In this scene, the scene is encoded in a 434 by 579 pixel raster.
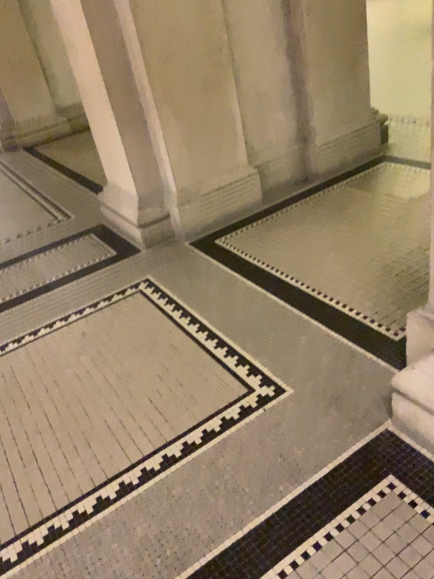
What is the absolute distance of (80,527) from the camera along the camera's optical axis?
1.52 metres

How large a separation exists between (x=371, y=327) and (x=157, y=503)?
1.08m

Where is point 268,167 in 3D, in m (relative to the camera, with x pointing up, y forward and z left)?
(0.82, 3.35, -0.35)

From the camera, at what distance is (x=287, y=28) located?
3.04m

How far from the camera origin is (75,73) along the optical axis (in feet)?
9.81

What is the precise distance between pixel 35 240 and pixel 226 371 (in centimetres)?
229

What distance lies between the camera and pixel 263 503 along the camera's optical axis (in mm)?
1454

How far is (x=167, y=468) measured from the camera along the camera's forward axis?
1.64m

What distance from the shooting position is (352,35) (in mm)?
3220

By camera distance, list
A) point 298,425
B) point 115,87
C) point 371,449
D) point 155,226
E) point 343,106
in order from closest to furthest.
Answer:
1. point 371,449
2. point 298,425
3. point 115,87
4. point 155,226
5. point 343,106

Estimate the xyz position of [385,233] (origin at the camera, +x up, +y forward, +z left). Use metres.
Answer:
(0.31, 2.71, -0.92)

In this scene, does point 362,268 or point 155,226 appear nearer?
point 362,268

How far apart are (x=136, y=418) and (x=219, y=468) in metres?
0.41

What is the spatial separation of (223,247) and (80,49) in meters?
1.39

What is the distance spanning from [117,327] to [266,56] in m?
1.92

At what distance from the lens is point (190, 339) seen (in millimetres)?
2227

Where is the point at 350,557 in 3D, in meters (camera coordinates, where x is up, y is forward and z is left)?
(-0.68, 1.29, -0.34)

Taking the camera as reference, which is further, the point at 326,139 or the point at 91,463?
the point at 326,139

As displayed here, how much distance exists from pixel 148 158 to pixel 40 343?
49.0 inches

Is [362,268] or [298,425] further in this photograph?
[362,268]

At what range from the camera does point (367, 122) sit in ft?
11.7

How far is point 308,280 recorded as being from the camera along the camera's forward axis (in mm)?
2460

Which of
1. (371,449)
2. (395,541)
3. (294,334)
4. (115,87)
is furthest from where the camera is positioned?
(115,87)
